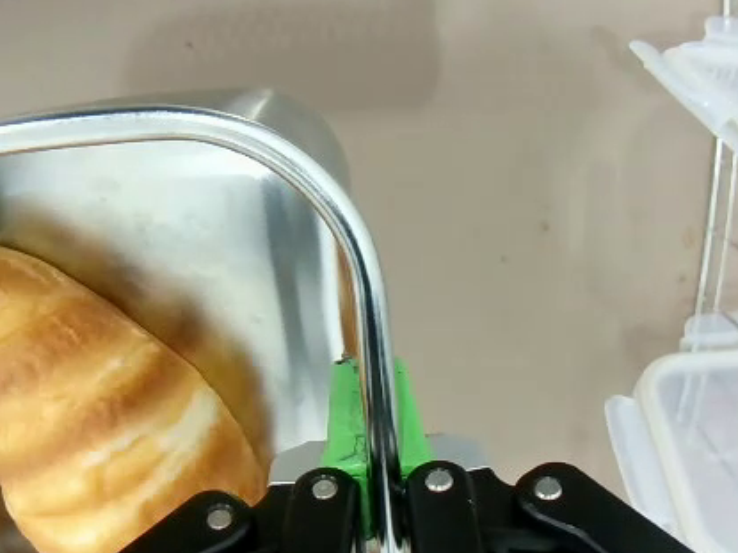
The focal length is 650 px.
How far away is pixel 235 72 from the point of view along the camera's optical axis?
0.296 metres

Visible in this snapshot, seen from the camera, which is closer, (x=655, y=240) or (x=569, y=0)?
(x=569, y=0)

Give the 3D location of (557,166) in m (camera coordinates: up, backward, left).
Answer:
(0.053, -0.297, -0.090)

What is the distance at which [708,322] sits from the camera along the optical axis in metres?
0.316

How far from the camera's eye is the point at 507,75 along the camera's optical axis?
286mm

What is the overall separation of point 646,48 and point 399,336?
0.622 ft

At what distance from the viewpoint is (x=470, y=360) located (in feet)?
1.084

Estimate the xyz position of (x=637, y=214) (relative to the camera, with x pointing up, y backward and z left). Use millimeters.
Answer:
(31, -301, -133)

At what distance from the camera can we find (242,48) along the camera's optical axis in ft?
0.957

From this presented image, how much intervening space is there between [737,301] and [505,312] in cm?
13.0

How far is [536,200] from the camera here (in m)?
0.303

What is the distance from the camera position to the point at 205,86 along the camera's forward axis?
299 millimetres

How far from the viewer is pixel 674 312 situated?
1.035 feet

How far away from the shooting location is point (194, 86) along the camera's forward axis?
0.299 meters

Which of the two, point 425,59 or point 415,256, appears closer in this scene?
point 425,59

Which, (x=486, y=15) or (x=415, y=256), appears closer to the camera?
(x=486, y=15)

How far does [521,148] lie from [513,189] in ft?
0.066

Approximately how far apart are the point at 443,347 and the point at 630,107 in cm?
15.3

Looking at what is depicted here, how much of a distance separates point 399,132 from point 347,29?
55 mm

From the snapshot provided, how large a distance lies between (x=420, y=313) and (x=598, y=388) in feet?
0.349

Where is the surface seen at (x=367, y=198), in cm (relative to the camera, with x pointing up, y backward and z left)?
(3.8, -30.9, 0.1)
